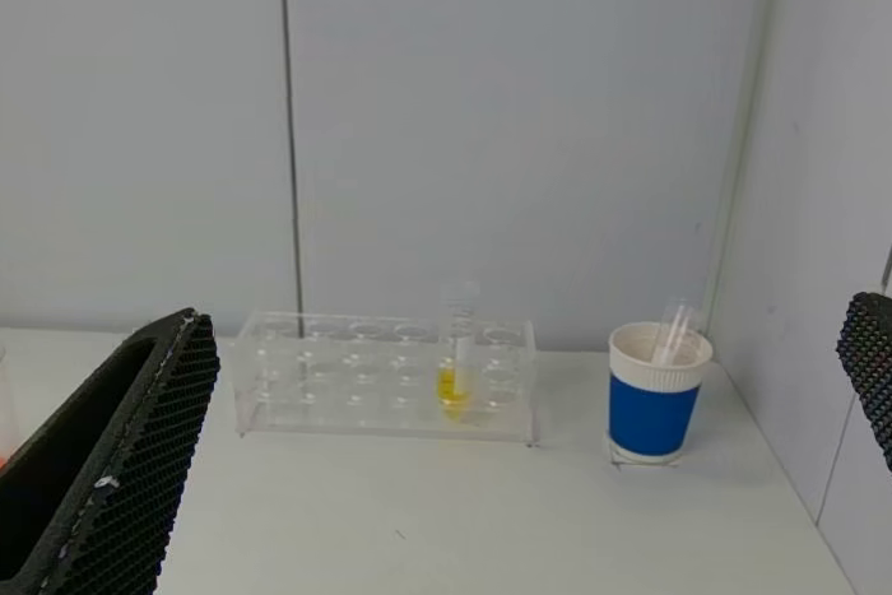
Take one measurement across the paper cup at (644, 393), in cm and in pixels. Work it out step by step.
Physical size ≈ 6.4 cm
Edges: (610, 393), (698, 394)
Size in pixels = √((698 - 610)² + (394 - 393)²) = 88 px
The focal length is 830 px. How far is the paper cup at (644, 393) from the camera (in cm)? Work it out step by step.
Depth = focal length · physical size / size in pixels = 830 · 6.4 / 88 = 60.4 cm
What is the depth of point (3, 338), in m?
0.799
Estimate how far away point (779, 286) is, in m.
0.670
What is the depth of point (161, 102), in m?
0.728
